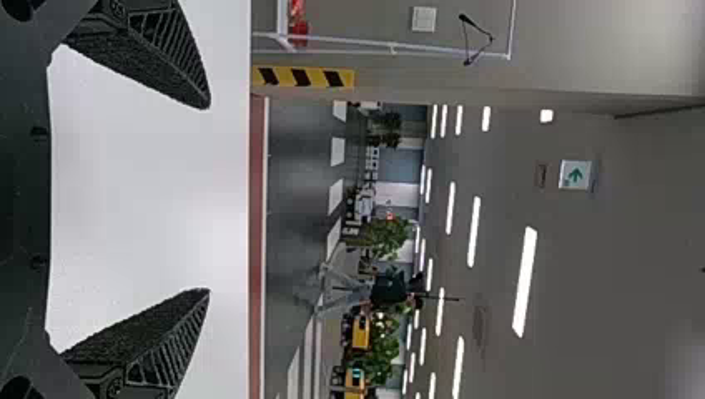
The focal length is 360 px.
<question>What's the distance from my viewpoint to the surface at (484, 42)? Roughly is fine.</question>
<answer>Depth: 1.9 m.</answer>
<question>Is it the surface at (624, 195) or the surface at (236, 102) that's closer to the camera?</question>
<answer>The closer one is the surface at (236, 102).</answer>
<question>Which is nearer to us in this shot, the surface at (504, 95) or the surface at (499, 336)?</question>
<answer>The surface at (504, 95) is the nearer one.</answer>
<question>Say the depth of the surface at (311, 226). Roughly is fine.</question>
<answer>About 5.4 m from the camera.</answer>
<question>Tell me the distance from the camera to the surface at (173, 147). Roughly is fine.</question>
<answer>It's roughly 0.4 m from the lens.</answer>
